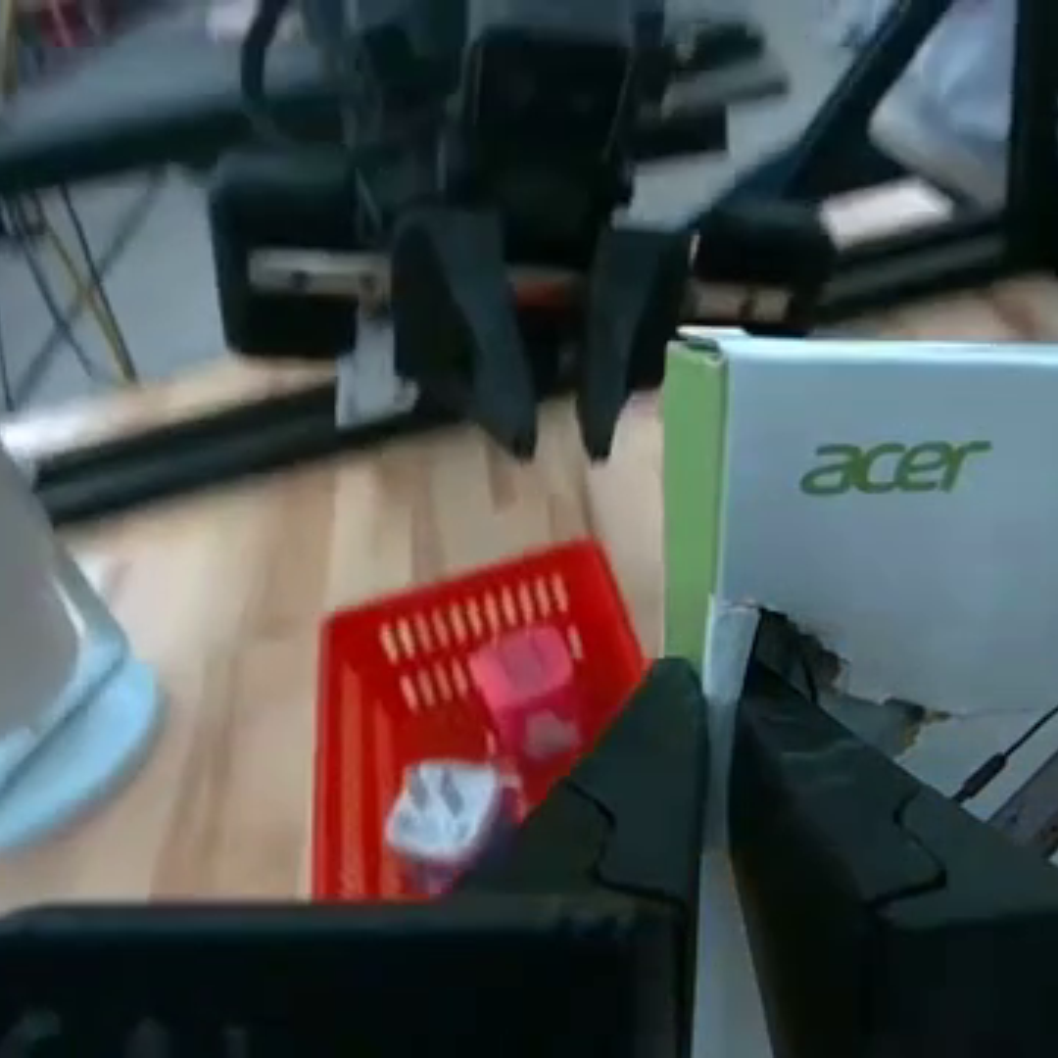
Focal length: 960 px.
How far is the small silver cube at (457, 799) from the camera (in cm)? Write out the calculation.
Actual size ≈ 4.1 cm
Opposite edges: (398, 855), (495, 764)
Size in pixels = √((495 - 398)² + (855 - 764)²) = 133 px
Depth = focal length × actual size / size in pixels = 960 × 4.1 / 133 = 29.6 cm
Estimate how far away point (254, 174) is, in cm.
26.1
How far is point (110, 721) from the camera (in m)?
0.409
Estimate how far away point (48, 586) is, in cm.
37.8
